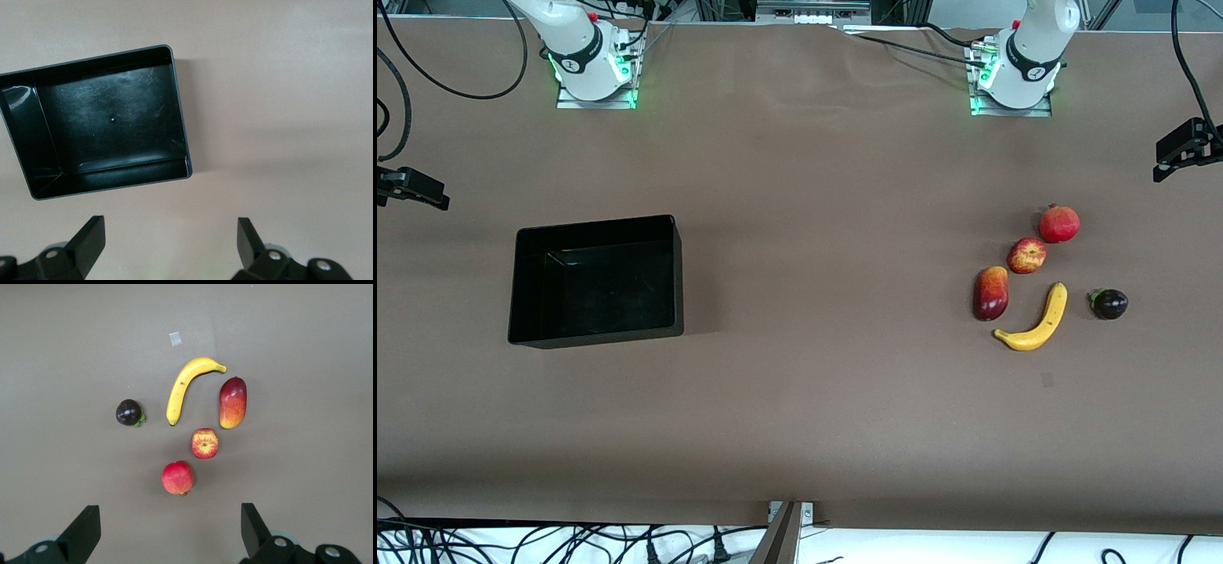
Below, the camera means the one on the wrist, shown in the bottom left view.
the apple located at (204, 443) camera depth:
550 mm.
hand lateral shift for the apple located at (204, 443):
Right: 48 mm.
